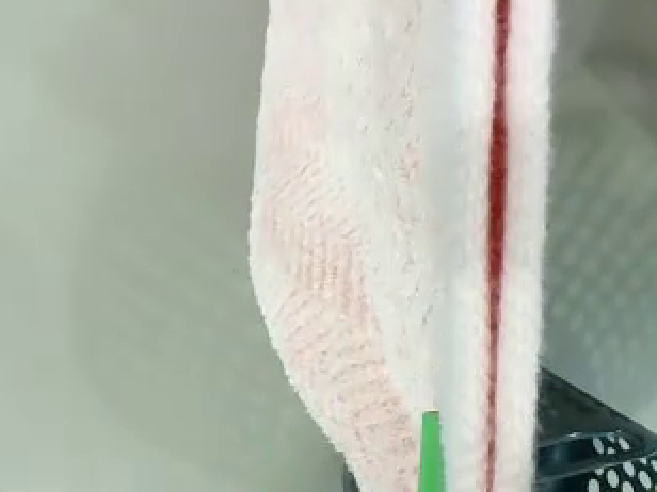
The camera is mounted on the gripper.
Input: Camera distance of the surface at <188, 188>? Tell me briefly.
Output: Measured from the camera, the surface at <188, 188> is 52.7 cm away.
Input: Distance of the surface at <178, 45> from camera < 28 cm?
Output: no
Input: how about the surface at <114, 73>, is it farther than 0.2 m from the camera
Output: yes
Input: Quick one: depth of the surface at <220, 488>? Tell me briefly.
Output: Measured from the camera, the surface at <220, 488> is 58.1 cm away.
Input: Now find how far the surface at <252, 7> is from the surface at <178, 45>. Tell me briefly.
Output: The 3D distance between the surface at <178, 45> and the surface at <252, 7> comes to 5.6 cm.
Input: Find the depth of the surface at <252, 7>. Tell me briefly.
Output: Measured from the camera, the surface at <252, 7> is 50.5 cm away.
